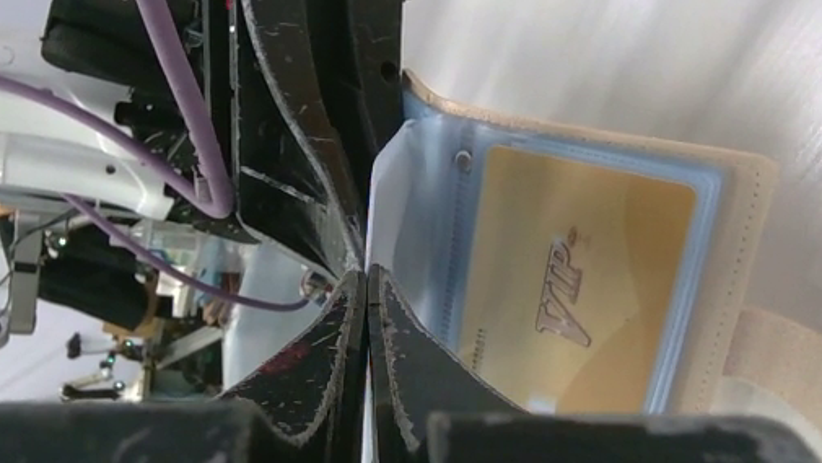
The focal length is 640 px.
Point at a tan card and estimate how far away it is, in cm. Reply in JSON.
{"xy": [578, 242], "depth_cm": 16.8}
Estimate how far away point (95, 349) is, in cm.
321.9
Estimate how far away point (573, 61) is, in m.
0.285
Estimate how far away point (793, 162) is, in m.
0.181
